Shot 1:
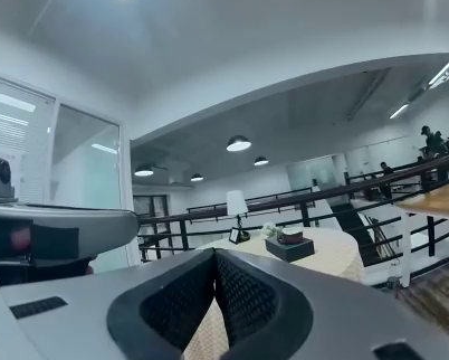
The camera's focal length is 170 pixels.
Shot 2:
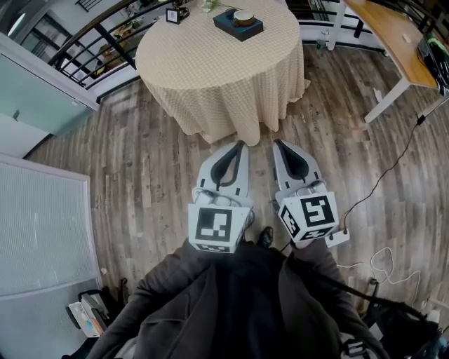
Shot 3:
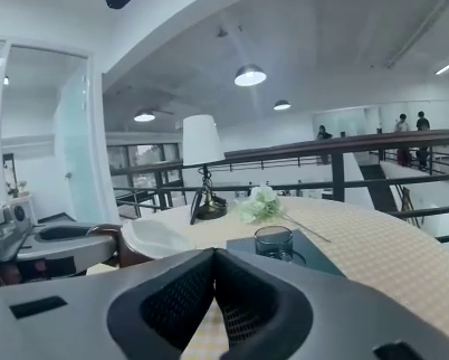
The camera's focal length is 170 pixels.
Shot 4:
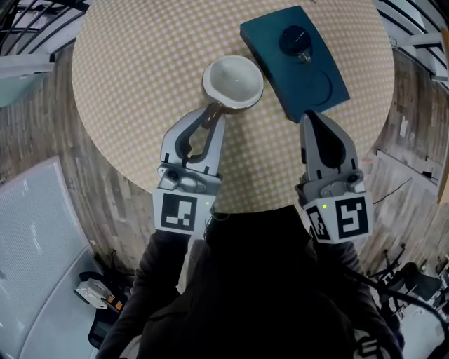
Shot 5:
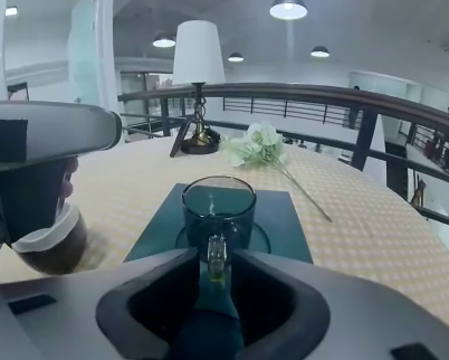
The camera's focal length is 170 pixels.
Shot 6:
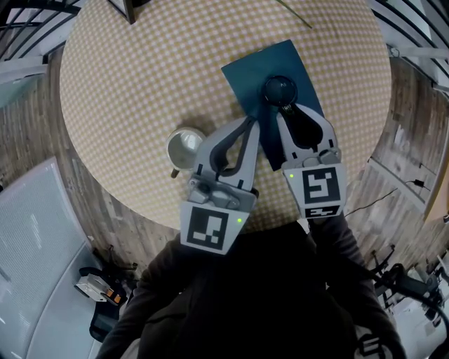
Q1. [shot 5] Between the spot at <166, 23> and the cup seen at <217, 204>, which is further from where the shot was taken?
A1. Between the cup seen at <217, 204> and the spot at <166, 23>, the object deeper in the scene is the spot at <166, 23>.

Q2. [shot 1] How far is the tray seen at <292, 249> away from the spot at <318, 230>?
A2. Taking depth into account, the tray seen at <292, 249> and the spot at <318, 230> are 0.51 m apart.

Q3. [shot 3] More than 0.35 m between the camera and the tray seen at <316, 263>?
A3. no

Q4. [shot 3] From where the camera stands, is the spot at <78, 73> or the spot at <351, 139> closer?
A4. Out of the spot at <78, 73> and the spot at <351, 139>, closest to the camera is the spot at <351, 139>.

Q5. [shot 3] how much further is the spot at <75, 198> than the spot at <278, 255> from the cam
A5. The offset in depth of the spot at <75, 198> relative to the spot at <278, 255> is 1.74 m.

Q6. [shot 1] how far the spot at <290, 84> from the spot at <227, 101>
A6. In the real scene, the spot at <290, 84> and the spot at <227, 101> are separated by 0.74 m, point to point.

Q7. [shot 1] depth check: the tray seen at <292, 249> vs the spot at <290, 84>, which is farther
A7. Looking at the tray seen at <292, 249> and the spot at <290, 84>, the one further back is the spot at <290, 84>.

